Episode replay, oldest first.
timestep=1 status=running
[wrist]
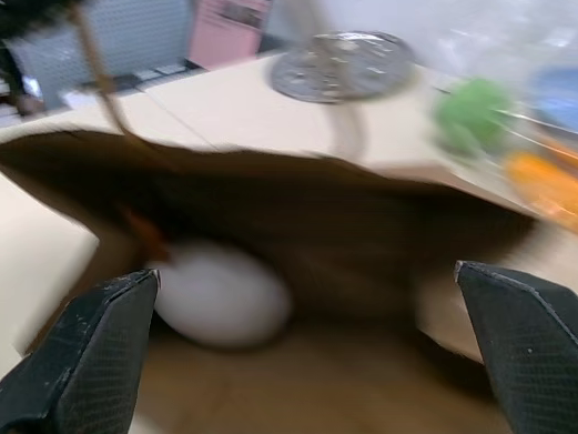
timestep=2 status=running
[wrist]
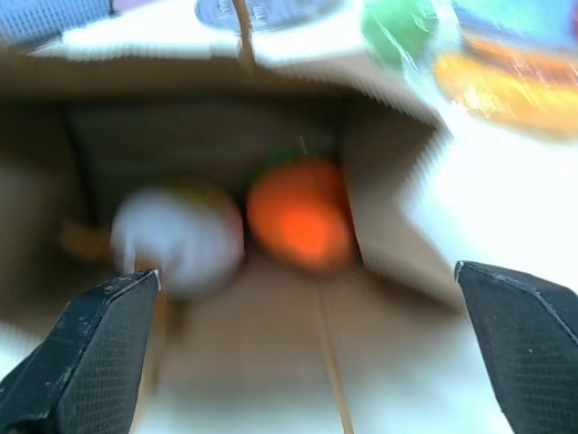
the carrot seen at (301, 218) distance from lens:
23.5 cm.
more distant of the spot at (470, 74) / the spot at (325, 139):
The spot at (470, 74).
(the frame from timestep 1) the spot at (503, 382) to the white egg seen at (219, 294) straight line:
17.1 cm.
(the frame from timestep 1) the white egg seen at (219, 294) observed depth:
23.6 cm.
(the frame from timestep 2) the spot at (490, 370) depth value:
9.1 cm.
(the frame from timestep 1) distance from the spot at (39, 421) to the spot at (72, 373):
0.8 cm.
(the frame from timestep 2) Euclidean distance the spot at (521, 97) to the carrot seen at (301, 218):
24.1 cm.
